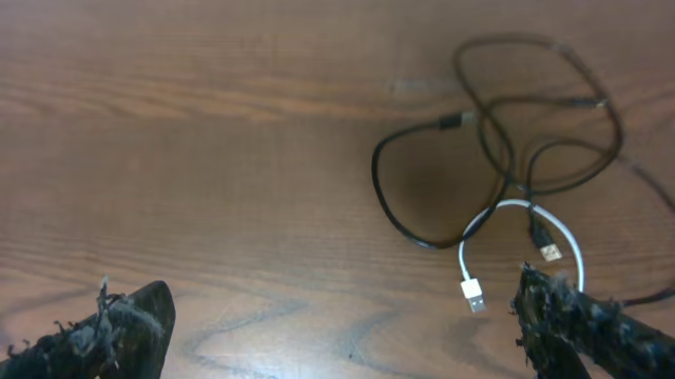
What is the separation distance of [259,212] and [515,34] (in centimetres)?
32.4

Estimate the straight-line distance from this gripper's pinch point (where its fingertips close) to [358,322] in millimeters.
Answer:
217

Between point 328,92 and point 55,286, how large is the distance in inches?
12.83

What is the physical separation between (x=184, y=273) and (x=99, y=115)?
203mm

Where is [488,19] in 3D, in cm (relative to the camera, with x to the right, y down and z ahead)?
(16.7, -18.3, 36.7)

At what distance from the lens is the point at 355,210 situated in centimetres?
32.1

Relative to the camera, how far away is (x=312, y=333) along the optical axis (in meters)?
0.295

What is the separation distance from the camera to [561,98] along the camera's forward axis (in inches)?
13.27

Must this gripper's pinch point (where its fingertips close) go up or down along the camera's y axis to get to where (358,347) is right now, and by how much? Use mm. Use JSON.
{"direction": "down", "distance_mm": 101}

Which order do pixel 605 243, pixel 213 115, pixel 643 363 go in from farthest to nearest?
pixel 213 115
pixel 605 243
pixel 643 363

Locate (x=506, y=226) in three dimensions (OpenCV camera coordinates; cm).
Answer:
(15.5, 3.5, 30.7)

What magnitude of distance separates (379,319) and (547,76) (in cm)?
29.3

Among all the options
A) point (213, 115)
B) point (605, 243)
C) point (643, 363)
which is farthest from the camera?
point (213, 115)

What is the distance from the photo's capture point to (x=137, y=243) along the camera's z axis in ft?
1.075

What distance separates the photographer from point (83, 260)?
0.327 m

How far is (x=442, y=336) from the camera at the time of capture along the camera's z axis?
286mm

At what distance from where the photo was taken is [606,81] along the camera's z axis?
33.9 cm

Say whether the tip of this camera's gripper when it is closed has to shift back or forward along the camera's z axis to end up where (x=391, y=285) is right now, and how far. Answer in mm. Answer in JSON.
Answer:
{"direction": "forward", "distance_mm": 206}

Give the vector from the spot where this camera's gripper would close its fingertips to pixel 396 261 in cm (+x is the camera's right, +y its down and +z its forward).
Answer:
(5.5, 3.1, 21.1)

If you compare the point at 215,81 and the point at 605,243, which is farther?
the point at 215,81

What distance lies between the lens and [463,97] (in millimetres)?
345

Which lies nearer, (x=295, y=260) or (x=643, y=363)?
(x=643, y=363)

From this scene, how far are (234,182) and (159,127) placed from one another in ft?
0.350

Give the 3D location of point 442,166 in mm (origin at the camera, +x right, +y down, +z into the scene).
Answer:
(103, -20, 327)

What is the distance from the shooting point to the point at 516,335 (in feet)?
0.927

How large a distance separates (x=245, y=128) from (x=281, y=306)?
179 mm

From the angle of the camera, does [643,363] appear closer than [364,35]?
Yes
